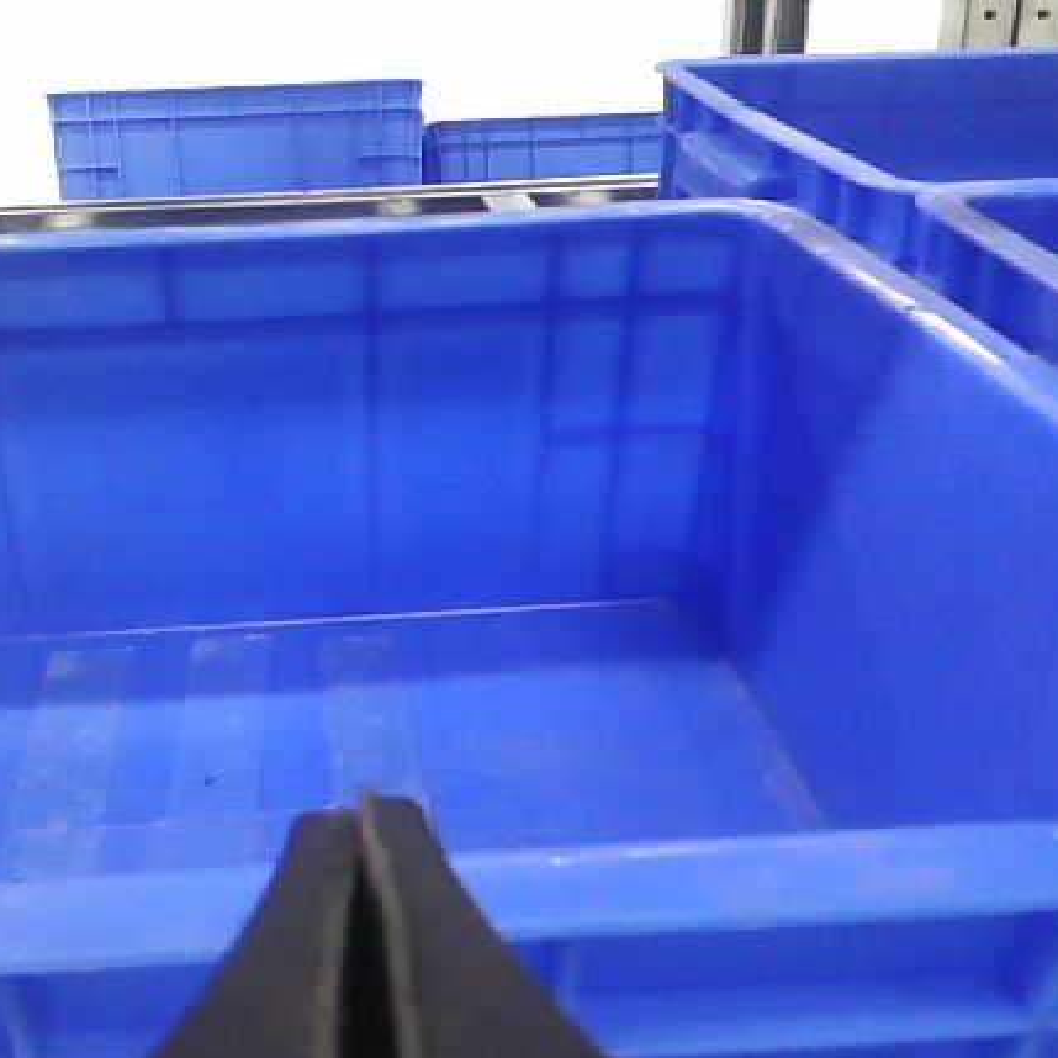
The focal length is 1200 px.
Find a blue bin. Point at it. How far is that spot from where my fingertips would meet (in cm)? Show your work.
Where the fingertips would meet: at (359, 893), depth ≈ 11.7 cm
Blue bin: at (319, 134), depth ≈ 109.3 cm
Forward = object depth - fingertip depth = 109.3 - 11.7 = 97.6 cm
Right of the fingertips ≈ -3.1 cm
Down from the fingertips ≈ -42.1 cm
Total distance = sqrt(forward^2 + right^2 + down^2) = sqrt(97.6^2 + (-3.1)^2 + (-42.1)^2) = 106.3 cm
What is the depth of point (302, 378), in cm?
41.8
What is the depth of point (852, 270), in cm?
34.8
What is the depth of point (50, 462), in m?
0.429
